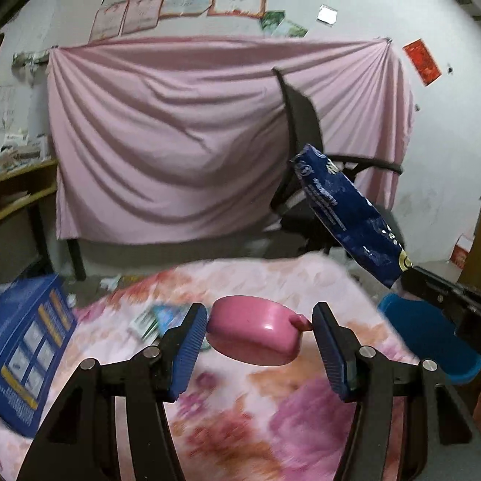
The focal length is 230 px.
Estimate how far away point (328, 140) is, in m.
0.988
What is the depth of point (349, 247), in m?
0.146
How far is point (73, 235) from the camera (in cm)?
89.1
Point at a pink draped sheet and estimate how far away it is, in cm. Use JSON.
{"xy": [170, 134], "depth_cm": 83.2}
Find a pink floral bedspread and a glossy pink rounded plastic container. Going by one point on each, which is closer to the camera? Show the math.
Pink floral bedspread: pixel (242, 421), depth ≈ 14.2 cm
Glossy pink rounded plastic container: pixel (256, 331), depth ≈ 10.1 cm
Comparison: 10.1 < 14.2
Closer: glossy pink rounded plastic container
